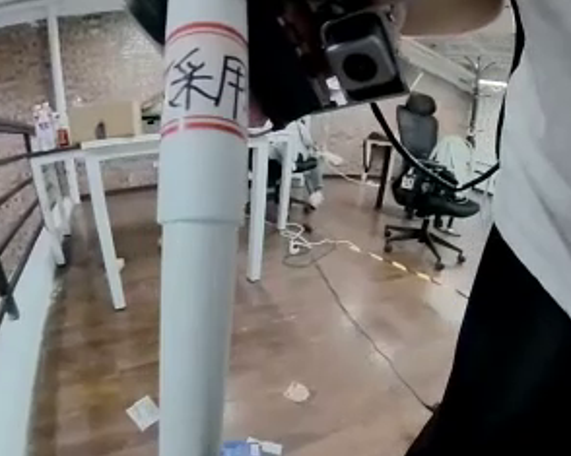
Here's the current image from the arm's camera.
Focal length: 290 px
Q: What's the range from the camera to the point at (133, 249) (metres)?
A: 1.91 m
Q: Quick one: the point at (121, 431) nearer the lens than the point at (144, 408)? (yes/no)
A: Yes
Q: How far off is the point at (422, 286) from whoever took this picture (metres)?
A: 1.86 m
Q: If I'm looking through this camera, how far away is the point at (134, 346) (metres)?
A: 0.98 m
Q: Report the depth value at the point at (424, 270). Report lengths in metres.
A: 2.10 m
